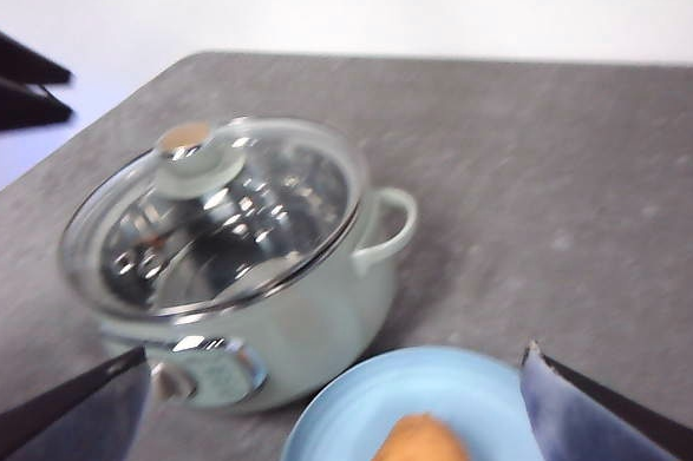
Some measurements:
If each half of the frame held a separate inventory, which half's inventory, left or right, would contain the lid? Left
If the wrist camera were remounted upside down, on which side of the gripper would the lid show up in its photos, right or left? Right
